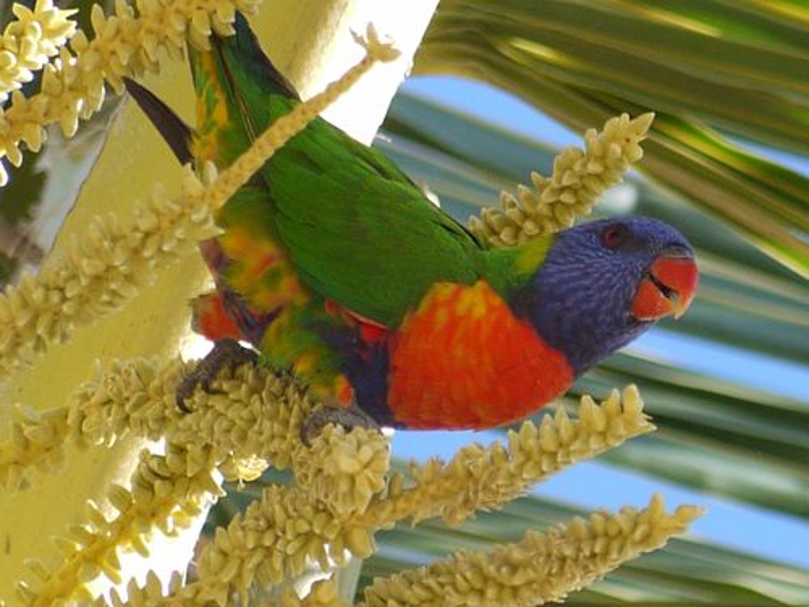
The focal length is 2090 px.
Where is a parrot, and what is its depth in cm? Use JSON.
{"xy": [398, 272], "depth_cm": 77.6}
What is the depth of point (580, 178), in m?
0.638
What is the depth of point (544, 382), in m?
0.772
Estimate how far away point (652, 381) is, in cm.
92.3
